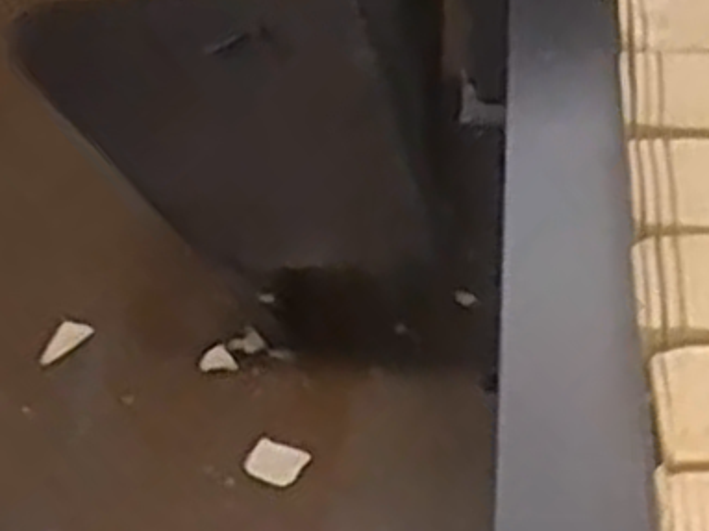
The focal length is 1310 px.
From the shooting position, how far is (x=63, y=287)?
2004mm

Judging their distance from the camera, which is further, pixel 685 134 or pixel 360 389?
pixel 360 389

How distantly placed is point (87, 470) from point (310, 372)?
0.34 meters

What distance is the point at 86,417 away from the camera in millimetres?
1947

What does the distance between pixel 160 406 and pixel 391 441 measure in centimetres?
35.5

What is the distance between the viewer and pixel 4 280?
203.2 centimetres

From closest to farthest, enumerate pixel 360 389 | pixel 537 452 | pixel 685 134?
pixel 537 452 < pixel 685 134 < pixel 360 389

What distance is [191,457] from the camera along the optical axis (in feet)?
6.18

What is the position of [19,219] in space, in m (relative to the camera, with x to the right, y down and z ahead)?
(-0.496, -0.069, 2.053)

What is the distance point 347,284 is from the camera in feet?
6.25

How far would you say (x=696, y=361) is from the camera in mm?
686

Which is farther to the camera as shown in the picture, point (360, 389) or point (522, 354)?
point (360, 389)

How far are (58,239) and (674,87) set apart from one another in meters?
1.34

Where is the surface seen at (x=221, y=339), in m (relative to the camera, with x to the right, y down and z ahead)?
(-0.191, 0.108, 1.951)

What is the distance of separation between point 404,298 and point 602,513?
1.23 meters

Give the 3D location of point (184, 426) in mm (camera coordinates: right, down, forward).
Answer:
(-238, 228, 1908)

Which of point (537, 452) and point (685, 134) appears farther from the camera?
point (685, 134)

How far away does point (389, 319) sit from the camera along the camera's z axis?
6.287 ft

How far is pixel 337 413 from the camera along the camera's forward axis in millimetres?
1838

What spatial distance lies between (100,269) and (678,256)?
1362mm

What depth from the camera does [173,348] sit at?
1.95m

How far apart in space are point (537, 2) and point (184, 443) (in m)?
1.07

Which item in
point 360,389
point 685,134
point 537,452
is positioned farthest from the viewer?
point 360,389
